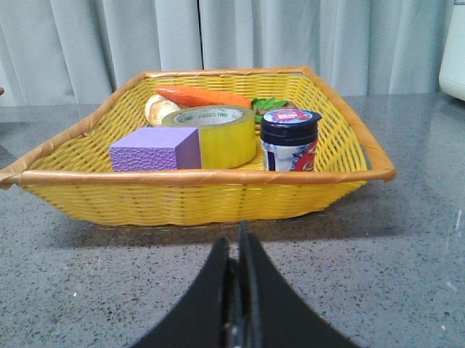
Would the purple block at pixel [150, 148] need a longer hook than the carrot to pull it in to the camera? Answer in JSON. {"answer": "no"}
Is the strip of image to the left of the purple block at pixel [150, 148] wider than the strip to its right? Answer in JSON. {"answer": "no"}
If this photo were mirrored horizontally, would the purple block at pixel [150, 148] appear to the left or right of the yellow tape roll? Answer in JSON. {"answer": "right"}
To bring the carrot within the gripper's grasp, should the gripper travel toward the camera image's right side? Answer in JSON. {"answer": "no"}
